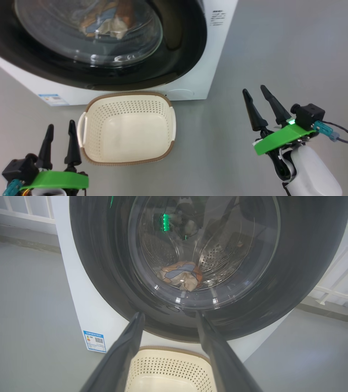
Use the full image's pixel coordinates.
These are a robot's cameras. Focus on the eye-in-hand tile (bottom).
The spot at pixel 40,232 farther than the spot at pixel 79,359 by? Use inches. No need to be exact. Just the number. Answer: 18
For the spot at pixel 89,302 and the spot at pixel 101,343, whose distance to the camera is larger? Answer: spot at pixel 101,343
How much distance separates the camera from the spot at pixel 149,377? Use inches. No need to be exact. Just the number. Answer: 18
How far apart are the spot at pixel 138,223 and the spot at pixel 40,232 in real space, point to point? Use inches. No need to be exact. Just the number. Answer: 46
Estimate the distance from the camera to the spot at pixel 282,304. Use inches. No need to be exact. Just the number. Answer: 11
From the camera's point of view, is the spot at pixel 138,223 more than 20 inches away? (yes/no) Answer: No.
